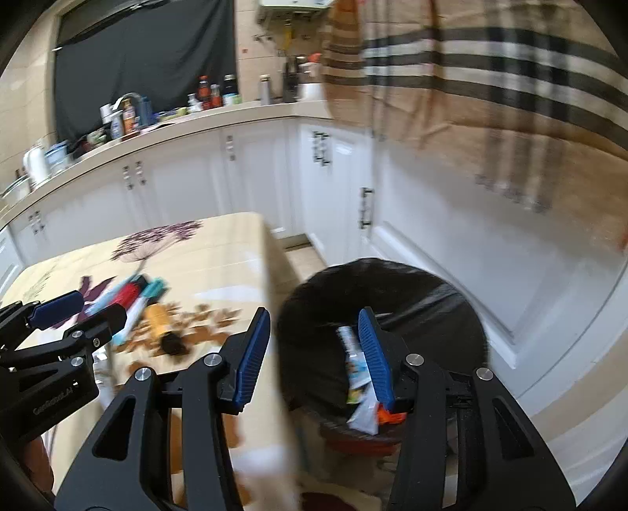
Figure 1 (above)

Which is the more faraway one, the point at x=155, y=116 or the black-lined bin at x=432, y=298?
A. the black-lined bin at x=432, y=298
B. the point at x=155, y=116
B.
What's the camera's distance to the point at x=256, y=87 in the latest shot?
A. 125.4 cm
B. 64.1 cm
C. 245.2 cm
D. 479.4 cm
A.
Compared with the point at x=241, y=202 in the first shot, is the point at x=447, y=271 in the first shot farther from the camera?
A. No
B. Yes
A.
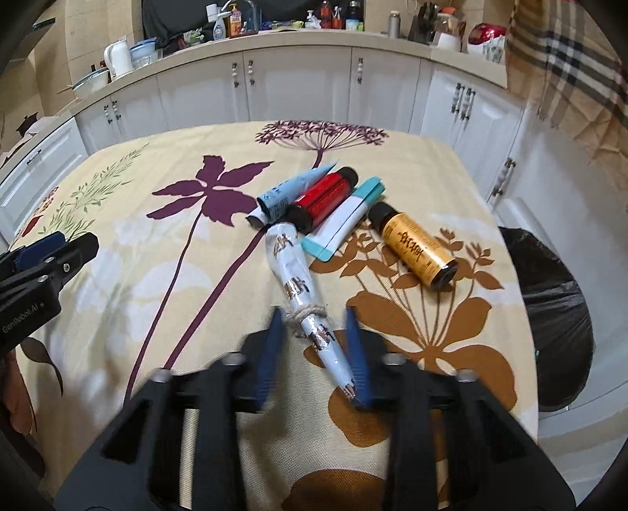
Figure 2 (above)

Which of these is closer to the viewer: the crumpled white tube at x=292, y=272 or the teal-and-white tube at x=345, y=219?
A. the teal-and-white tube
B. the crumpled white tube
B.
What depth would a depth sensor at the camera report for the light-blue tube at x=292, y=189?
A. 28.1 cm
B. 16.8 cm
B.
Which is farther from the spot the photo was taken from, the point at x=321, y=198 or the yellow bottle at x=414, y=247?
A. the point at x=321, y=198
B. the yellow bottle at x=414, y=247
A.
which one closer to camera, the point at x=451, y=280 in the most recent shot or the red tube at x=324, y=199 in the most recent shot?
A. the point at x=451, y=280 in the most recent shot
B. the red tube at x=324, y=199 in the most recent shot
A.
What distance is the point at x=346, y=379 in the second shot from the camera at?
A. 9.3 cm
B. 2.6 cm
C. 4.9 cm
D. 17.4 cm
A.
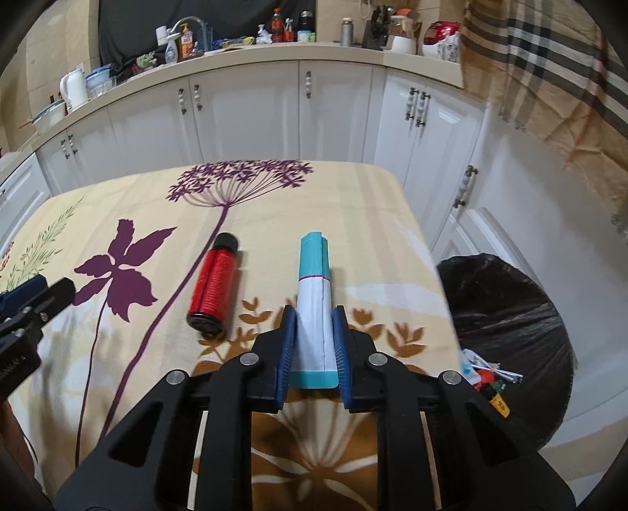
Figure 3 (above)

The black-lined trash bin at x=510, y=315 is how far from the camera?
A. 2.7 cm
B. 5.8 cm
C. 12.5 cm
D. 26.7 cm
D.
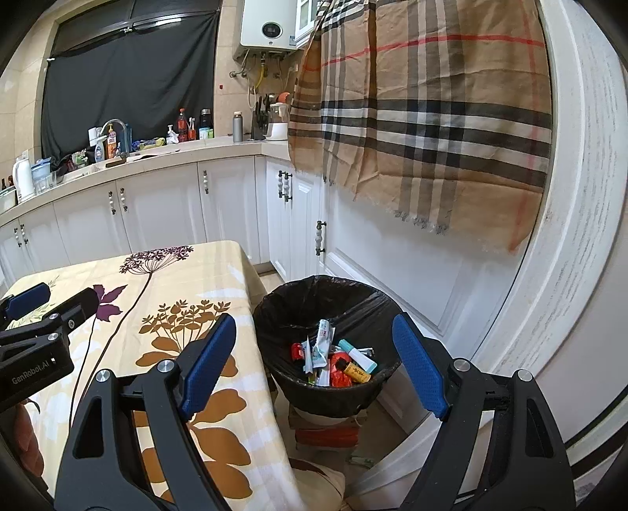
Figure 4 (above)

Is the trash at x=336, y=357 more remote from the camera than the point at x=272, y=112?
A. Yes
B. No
B.
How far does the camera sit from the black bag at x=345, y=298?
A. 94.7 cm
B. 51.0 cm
B.
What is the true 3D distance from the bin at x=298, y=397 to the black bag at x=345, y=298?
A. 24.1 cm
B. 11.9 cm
A.
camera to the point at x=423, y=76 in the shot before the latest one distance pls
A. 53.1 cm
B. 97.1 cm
A.
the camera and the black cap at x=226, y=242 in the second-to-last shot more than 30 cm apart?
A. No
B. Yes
A.
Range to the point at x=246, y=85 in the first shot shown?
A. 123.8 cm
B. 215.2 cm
A.
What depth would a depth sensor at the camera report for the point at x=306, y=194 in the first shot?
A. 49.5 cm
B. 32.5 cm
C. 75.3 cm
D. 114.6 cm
D.
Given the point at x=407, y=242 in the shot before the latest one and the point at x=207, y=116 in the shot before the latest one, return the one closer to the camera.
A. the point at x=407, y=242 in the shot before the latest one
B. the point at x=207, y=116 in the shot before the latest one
A.
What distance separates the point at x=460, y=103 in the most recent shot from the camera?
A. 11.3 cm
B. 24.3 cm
B.
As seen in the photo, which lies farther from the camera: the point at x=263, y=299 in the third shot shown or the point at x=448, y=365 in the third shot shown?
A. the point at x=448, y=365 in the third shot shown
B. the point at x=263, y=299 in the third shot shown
B.
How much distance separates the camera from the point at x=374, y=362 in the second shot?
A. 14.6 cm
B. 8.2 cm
B.
